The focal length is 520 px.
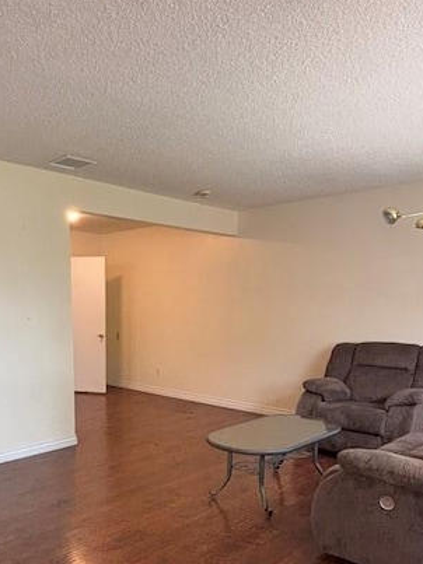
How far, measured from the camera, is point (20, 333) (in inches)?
173

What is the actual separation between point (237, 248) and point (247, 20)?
14.9 feet

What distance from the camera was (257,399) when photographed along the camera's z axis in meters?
6.49

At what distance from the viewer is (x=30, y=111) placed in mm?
3227

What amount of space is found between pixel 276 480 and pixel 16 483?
6.84 ft

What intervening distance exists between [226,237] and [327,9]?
15.0 feet

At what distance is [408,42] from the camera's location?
275 cm

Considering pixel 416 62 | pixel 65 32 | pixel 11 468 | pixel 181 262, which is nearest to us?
pixel 65 32

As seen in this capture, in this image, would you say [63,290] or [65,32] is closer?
[65,32]

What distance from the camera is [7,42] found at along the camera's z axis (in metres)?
2.43

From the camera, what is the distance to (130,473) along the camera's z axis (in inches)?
157

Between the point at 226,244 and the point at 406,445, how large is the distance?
403 cm

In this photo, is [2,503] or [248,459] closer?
[2,503]

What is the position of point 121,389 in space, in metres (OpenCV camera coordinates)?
(-1.43, 1.71, 7.90)

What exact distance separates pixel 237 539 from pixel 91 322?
5.15 meters

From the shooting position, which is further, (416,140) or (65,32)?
(416,140)

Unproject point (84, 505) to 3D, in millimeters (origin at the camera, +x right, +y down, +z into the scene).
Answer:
(-868, 1541, 3253)

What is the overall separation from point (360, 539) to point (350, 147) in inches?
114

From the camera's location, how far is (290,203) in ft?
21.1

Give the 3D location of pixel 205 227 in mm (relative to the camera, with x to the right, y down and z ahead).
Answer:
(-119, -562, 6333)

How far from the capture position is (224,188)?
5533 mm

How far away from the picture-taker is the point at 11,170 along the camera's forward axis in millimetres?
4398

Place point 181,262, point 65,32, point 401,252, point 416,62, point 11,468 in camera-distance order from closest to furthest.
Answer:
point 65,32, point 416,62, point 11,468, point 401,252, point 181,262
